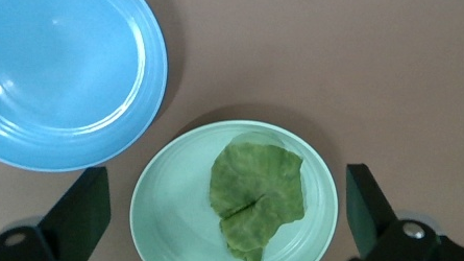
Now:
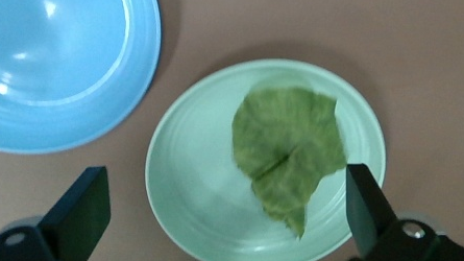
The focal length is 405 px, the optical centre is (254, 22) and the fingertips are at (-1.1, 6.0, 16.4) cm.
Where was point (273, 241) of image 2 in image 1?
out of view
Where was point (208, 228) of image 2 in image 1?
[176, 256]
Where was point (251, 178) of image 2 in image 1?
[221, 217]
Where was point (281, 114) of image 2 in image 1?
[254, 165]
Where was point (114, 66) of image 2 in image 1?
[120, 105]
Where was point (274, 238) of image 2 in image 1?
out of view
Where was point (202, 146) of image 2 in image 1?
[183, 184]
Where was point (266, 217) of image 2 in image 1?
[228, 253]
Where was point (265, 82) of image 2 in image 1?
[245, 137]
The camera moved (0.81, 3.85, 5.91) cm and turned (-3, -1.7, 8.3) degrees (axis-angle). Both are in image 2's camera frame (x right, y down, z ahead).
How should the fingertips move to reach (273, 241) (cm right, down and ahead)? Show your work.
Same point in image 1: out of view, so can't triangulate
Estimated depth ≈ 36.5 cm
Right of the camera ≈ 1.7 cm
Down from the camera ≈ 19.9 cm
From the fingertips = (right, down, depth) - fingertips = (1.7, 19.9, 36.5) - (-1.1, 6.0, 16.4) = (2.8, 13.9, 20.1) cm
Between the fingers? no
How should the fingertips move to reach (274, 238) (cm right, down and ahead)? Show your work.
Same point in image 1: out of view, so can't triangulate
Estimated depth ≈ 36.5 cm
Right of the camera = (x - centre x) * depth / focal length = (274 - 254) * 36.5 / 405 = 1.8 cm
Down from the camera = (y - centre y) * depth / focal length = (238 - 22) * 36.5 / 405 = 19.5 cm
From the fingertips = (right, down, depth) - fingertips = (1.8, 19.5, 36.5) - (-1.1, 6.0, 16.4) = (2.9, 13.5, 20.1) cm
Between the fingers? no
